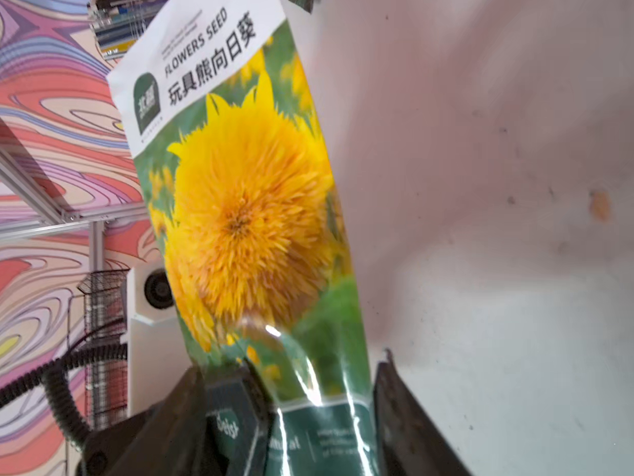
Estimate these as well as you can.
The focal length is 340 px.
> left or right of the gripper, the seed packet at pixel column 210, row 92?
left
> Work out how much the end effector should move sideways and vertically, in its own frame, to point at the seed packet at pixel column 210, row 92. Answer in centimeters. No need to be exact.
left by 3, then up by 6
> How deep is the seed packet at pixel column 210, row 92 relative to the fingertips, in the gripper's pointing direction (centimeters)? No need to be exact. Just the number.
6
